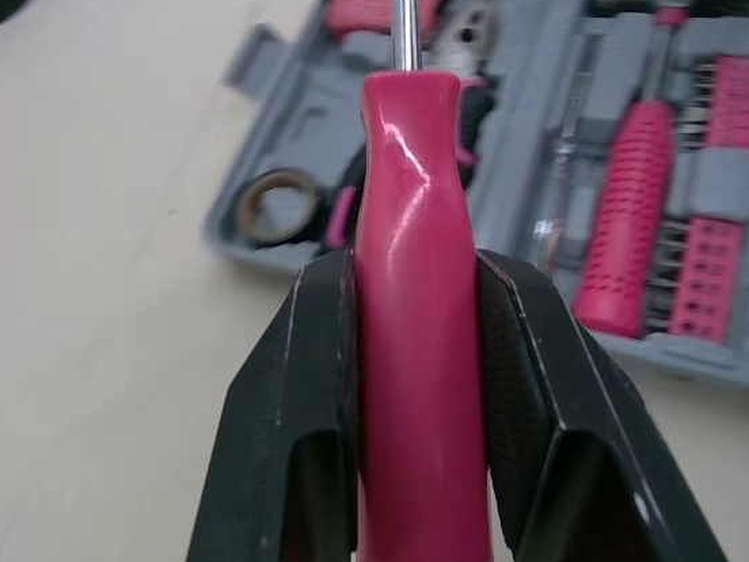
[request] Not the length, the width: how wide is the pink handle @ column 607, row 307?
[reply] 2.1 centimetres
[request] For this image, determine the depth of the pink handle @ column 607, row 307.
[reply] 17.7 centimetres
